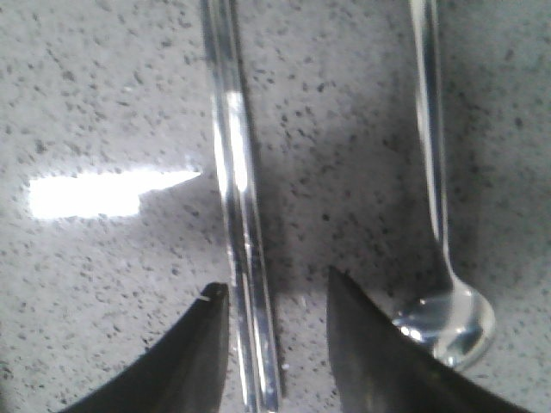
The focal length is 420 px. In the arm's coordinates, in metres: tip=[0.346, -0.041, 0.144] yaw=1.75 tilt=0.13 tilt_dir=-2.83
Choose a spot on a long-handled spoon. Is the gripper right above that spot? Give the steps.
Long-handled spoon: pixel (439, 207)
Spot straight below the gripper: (284, 269)
Gap right in the image ≈ 0.051 m
Gap up in the image ≈ 0.020 m
Image right, in the arm's axes = (cos(yaw), sin(yaw)) = (cos(1.75), sin(1.75)) = (-0.178, 0.984)
Image up, in the arm's axes = (-sin(yaw), cos(yaw)) = (-0.984, -0.178)
Move = gap right × image right + gap up × image up = 0.051 × (-0.178, 0.984) + 0.020 × (-0.984, -0.178) = (-0.029, 0.047) m
Target = tip + move = (0.346, -0.041) + (-0.029, 0.047) = (0.317, 0.006) m
Distance to move = √((-0.029)² + 0.047²) = 0.055 m
Lined up (within 0.02 m)? 0.055 ≥ 0.02, so no
